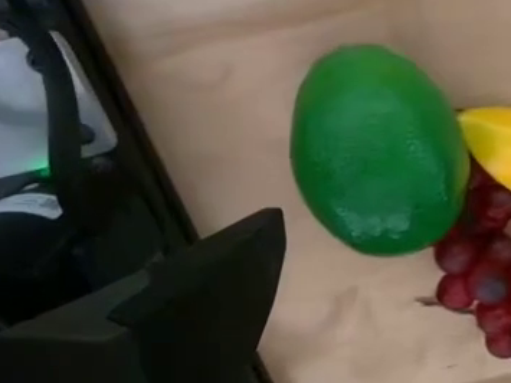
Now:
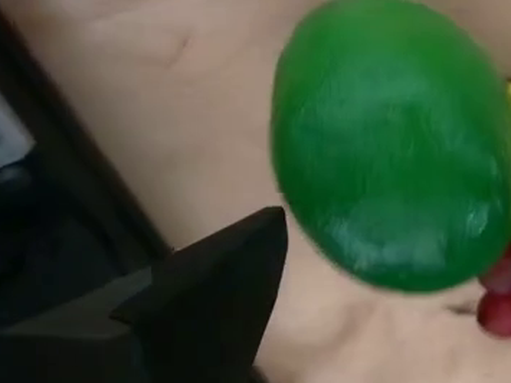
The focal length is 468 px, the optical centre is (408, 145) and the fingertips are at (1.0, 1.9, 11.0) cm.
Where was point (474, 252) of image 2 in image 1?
[428, 224]
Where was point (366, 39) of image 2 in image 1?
[358, 75]
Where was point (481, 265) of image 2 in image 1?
[433, 234]
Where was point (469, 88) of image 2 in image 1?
[425, 109]
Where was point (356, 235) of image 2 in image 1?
[348, 211]
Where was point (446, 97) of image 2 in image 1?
[409, 114]
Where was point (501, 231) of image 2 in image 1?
[447, 210]
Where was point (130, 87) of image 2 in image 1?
[183, 106]
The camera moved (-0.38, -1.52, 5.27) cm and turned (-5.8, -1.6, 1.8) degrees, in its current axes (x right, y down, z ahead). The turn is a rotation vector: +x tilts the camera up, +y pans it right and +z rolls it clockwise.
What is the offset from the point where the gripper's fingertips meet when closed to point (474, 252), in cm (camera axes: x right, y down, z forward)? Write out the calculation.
Match in image 1: (428, 224)
Lens distortion: small
Without the rotation = (428, 224) rotated by (5.8, 1.6, -1.8) degrees = (443, 175)
Disparity in y = 175 − 252 = -77 px
Pixels from centre = 175 − 145 = 30 px
Depth = (focal length × move down − pixels from centre × move ahead) / disparity = (468 × (-1.52) − 30 × 5.27) / (-77) = (-711.36 − 158.1) / (-77) = -869.46 / (-77) = 11.3 cm
Right of the camera = (x − centre x) × depth / focal length = (474 − 408) × 11.3 / 468 = 1.6 cm
Down from the camera = (y − centre y) × depth / focal length = (252 − 145) × 11.3 / 468 = 2.6 cm
Offset = (right, down, depth) − fingertips = (1.6, 2.6, 11.3) − (1.0, 1.9, 11.0) = (0.6, 0.7, 0.3) cm
Between the fingers? yes
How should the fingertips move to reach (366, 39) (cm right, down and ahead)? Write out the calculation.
Match in image 1: (358, 75)
Lens distortion: small, but the point shifts too little to triangulate reliably
Depth by eye ≈ 10.2 cm
Right of the camera = (x − centre x) × depth / focal length = (366 − 408) × 10.2 / 468 = -0.9 cm
Down from the camera = (y − centre y) × depth / focal length = (39 − 145) × 10.2 / 468 = -2.3 cm
Offset = (right, down, depth) − fingertips = (-0.9, -2.3, 10.2) − (1.0, 1.9, 11.0) = (-1.9, -4.2, -0.8) cm
Between the fingers? no
